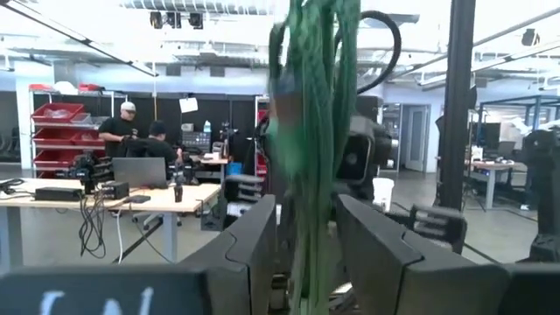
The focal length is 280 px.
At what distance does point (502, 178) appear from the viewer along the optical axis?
493.0 cm

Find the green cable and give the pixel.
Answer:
(308, 218)

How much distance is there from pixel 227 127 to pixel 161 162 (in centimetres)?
261.6

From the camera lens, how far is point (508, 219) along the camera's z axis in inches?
162.04

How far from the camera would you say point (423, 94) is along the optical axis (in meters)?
4.948

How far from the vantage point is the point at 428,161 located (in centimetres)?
488.9

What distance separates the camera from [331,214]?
114mm

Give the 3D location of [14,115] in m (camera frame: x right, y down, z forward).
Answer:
(-4.291, -0.706, 4.494)

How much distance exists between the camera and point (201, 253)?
6.4cm

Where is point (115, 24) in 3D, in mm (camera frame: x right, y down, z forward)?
(-2456, -1984, 4116)

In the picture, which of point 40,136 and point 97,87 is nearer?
point 40,136

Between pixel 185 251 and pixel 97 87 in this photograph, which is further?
pixel 97 87

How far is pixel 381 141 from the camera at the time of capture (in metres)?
0.216

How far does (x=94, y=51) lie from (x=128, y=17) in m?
1.196

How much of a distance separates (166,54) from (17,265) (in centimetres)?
371.4

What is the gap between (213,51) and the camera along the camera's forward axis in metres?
4.712

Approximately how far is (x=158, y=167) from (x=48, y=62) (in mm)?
4279

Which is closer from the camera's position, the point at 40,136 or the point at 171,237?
the point at 171,237
